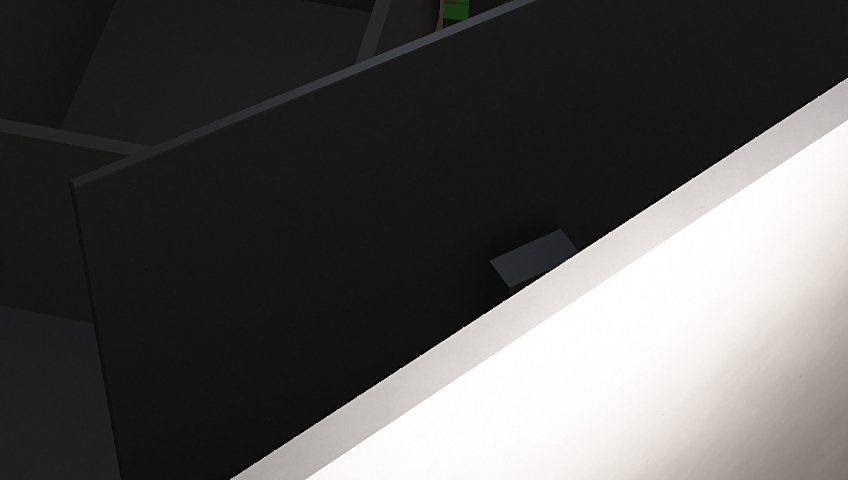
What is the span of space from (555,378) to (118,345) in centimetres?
31.1

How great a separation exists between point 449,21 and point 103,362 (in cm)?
69.7

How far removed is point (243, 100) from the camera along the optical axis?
5.851ft

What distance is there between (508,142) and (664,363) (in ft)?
0.753

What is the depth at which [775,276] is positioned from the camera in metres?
1.092

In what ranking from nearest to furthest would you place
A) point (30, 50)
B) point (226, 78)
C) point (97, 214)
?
point (97, 214)
point (30, 50)
point (226, 78)

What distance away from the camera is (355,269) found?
1258mm

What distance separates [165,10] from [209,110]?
0.129m

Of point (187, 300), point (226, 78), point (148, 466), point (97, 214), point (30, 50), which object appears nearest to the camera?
point (97, 214)

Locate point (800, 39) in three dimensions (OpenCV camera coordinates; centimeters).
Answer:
(24.6, -13.1, 133.9)

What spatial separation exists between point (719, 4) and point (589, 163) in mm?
133

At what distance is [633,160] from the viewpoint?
1.338m

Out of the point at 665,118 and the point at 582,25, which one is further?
the point at 665,118

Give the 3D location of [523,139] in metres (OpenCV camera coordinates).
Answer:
(0.061, -0.062, 1.252)

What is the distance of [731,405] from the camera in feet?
3.862

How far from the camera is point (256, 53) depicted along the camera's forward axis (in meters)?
1.819

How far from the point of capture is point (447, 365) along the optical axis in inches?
36.27

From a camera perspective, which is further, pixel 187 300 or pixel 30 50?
pixel 30 50

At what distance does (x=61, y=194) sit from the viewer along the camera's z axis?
59.47 inches

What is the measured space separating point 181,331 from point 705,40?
0.373 meters

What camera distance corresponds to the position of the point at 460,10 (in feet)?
5.870

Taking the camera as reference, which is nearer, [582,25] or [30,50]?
[582,25]

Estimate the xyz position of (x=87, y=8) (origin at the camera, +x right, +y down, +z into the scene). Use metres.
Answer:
(-0.292, -0.201, 1.772)
